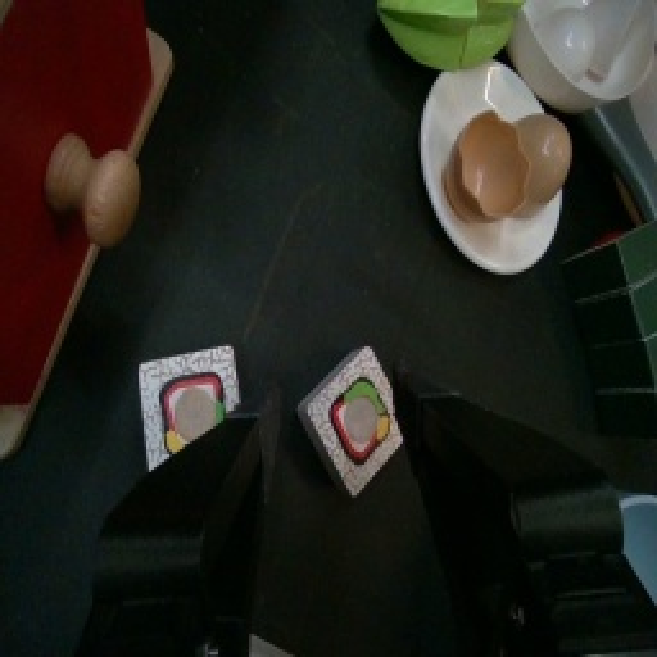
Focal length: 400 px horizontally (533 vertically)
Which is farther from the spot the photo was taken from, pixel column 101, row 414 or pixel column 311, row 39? pixel column 311, row 39
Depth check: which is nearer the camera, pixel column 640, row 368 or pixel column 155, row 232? pixel column 155, row 232
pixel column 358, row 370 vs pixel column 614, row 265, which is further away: pixel column 614, row 265
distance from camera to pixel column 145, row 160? 20.5 cm
